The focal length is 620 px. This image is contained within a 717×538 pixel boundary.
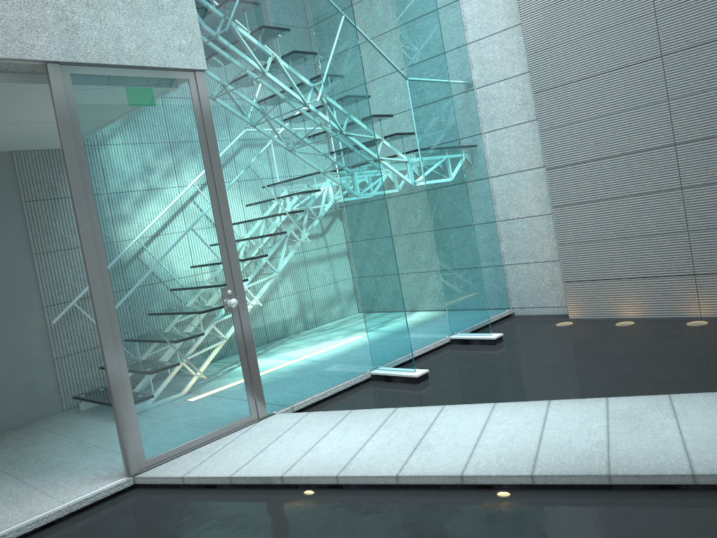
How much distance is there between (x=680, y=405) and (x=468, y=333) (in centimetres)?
222

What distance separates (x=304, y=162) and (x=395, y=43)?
145 cm

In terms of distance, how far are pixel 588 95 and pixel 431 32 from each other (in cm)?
129

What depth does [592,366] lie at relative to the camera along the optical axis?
3736 millimetres

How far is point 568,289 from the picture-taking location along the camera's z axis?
5069 mm

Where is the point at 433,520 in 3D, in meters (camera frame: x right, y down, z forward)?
(0.27, 0.98, 2.24)

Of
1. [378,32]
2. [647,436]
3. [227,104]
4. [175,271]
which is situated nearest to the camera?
[647,436]

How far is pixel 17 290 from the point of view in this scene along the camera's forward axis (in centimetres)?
458

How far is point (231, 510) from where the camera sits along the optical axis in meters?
2.62

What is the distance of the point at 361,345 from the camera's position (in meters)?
4.28

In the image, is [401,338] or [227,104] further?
[401,338]

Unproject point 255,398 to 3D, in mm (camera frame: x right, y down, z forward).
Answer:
(-602, 878, 3617)

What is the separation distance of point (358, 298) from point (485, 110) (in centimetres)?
231

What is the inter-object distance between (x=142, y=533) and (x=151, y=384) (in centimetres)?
81

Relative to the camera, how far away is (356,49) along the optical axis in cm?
399

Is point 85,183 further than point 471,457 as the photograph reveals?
Yes

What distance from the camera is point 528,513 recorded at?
2169 millimetres

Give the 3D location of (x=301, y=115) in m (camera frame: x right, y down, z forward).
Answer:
(-0.37, -0.86, 4.08)

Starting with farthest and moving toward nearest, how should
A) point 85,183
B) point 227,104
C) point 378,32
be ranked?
point 378,32, point 227,104, point 85,183

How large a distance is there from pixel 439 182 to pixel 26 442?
11.2 ft

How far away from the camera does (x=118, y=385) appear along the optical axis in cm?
305

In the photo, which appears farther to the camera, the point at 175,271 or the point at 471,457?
the point at 175,271

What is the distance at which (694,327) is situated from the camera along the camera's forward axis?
165 inches
